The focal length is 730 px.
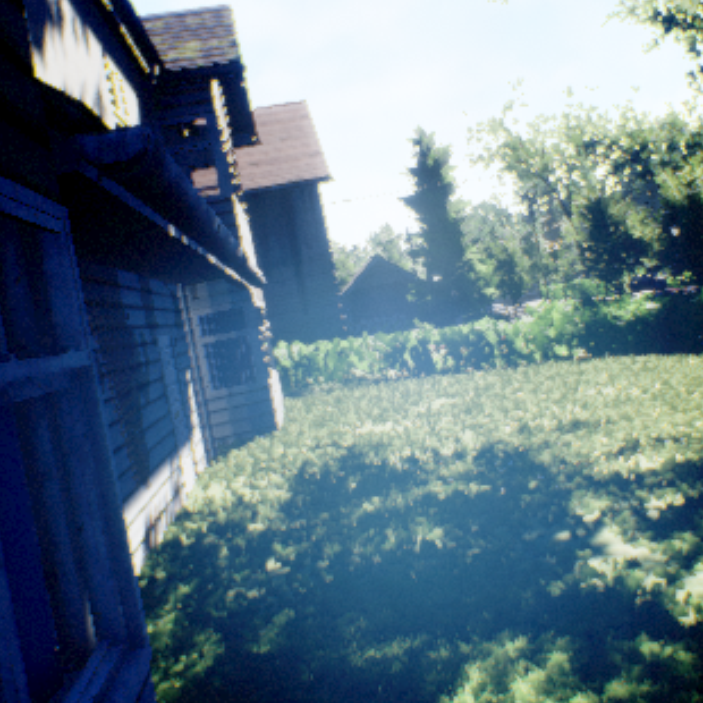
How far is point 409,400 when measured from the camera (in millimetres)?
16552

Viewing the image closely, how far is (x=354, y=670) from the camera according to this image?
4390mm

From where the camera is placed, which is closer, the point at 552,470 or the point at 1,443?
the point at 1,443

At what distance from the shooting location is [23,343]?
98.5 inches

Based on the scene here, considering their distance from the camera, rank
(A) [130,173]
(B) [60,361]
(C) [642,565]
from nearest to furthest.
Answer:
(B) [60,361] < (A) [130,173] < (C) [642,565]

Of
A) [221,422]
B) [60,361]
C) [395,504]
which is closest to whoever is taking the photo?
[60,361]

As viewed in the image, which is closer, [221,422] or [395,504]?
[395,504]

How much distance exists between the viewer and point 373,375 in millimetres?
22623

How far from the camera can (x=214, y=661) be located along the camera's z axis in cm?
478

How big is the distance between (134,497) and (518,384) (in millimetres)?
12141

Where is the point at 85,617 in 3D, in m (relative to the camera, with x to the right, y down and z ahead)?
(-0.86, 0.86, 2.56)

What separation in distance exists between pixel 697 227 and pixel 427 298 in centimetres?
2503

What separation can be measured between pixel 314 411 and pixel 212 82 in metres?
7.21

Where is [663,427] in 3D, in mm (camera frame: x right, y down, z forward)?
(4435, 1054, 10057)

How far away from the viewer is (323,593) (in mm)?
5599

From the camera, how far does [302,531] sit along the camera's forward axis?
7240 mm

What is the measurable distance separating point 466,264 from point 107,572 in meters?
46.8

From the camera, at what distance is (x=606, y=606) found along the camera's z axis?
4.57 m

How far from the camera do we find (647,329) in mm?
23180

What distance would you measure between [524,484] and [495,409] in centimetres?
567

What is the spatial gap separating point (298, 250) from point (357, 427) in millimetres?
14300

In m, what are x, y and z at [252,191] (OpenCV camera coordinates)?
(-3.42, -5.74, 25.68)
